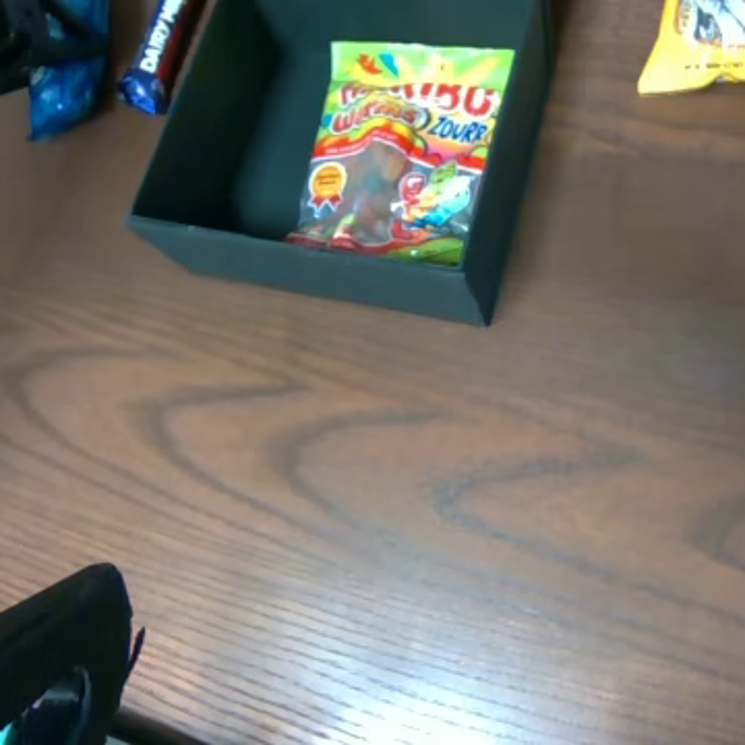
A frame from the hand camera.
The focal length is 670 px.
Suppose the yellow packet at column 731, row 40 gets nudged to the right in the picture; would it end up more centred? no
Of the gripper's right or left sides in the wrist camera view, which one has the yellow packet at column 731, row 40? right
